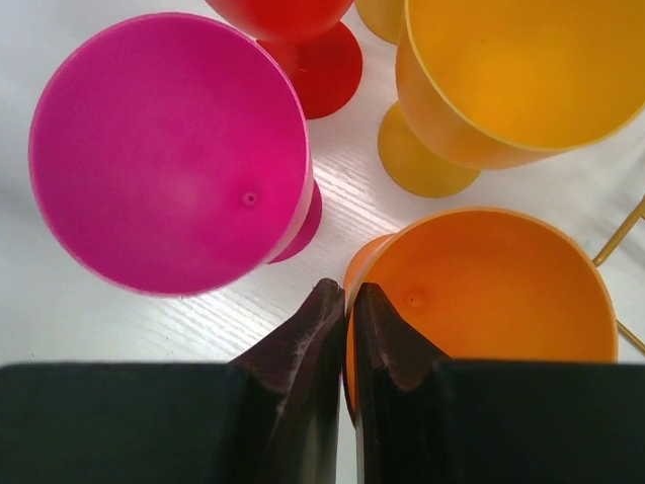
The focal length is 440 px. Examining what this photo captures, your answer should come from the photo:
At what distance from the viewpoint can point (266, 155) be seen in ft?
0.684

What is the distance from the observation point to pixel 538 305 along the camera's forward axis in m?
0.148

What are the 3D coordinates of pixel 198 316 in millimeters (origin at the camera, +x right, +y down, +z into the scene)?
(-81, 49, 296)

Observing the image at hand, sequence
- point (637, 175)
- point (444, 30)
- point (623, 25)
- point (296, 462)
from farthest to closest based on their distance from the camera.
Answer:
1. point (637, 175)
2. point (444, 30)
3. point (623, 25)
4. point (296, 462)

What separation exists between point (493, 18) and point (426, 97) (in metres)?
0.077

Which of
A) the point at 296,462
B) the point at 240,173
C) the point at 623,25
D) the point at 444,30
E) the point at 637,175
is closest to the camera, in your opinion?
the point at 296,462

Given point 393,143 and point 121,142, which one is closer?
point 121,142

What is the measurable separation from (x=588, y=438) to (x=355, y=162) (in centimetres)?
27.1

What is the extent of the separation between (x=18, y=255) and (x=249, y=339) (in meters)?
0.163

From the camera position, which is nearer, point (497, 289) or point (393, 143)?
point (497, 289)

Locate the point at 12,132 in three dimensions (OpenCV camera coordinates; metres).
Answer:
(-0.205, -0.073, 0.304)

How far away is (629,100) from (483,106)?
76mm

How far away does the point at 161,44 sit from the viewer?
0.140 m

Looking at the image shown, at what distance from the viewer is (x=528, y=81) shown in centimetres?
18.2

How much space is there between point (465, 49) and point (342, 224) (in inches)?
5.31

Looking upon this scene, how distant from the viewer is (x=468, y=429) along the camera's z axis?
3.1 centimetres

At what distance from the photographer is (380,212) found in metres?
0.291

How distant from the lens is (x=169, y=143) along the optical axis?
187 mm

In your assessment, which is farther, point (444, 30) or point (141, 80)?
point (444, 30)

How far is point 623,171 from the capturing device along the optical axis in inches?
11.13

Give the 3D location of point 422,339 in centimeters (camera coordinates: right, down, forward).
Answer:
(2.2, 2.1, 9.4)

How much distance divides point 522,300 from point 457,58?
0.376 ft

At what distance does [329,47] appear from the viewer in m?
0.291
